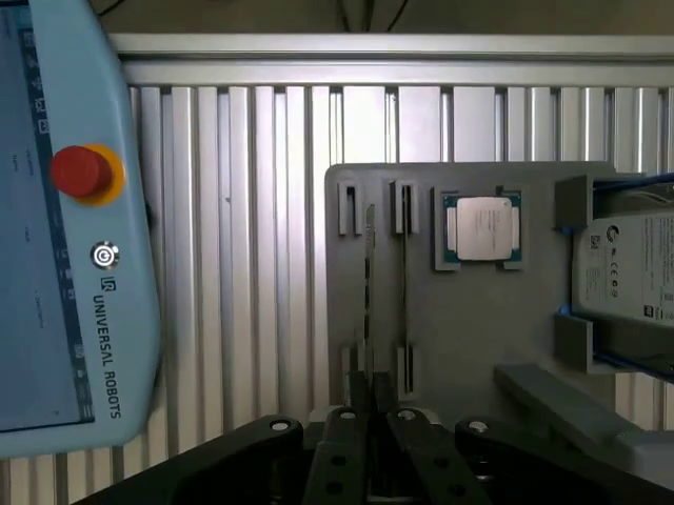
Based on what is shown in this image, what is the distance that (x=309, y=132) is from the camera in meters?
0.30

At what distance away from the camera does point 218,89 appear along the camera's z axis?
29.8cm

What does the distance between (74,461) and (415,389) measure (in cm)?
25.0

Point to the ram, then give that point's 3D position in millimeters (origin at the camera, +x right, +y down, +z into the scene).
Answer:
(368,285), at (23, 20, 297)

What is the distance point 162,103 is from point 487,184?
242 mm

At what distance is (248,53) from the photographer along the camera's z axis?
0.967 feet

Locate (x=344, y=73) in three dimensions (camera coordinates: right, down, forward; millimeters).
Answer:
(6, -134, 300)

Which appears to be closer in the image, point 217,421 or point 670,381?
point 670,381

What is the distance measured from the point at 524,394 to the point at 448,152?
0.17 m

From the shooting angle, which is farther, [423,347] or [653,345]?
[423,347]

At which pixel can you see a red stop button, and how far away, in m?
(82, 172), 0.234 m

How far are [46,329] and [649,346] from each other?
0.37m

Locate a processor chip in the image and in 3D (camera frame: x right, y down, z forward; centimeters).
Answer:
[483, 228], at (10.2, -2.0, 28.6)

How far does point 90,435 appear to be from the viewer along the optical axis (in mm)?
268

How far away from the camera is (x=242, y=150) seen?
29.7 cm

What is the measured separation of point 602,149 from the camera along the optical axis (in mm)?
310

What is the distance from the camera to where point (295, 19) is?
1168 millimetres

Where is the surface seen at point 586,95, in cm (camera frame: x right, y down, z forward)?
(18.8, -12.2, 30.8)

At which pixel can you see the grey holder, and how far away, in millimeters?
[474, 317], 300 millimeters

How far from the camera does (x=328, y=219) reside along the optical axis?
29.9cm
